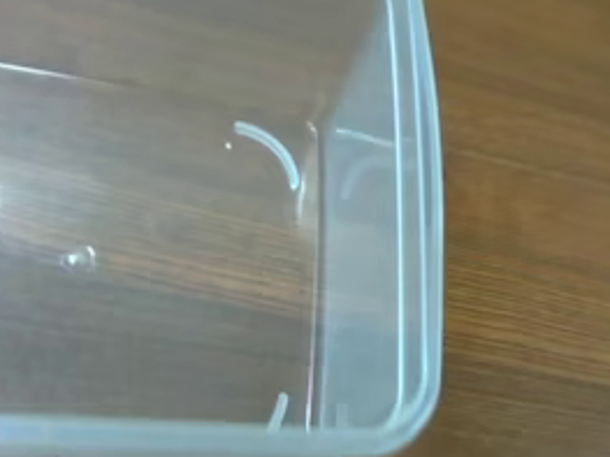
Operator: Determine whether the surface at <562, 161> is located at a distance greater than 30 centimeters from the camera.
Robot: yes
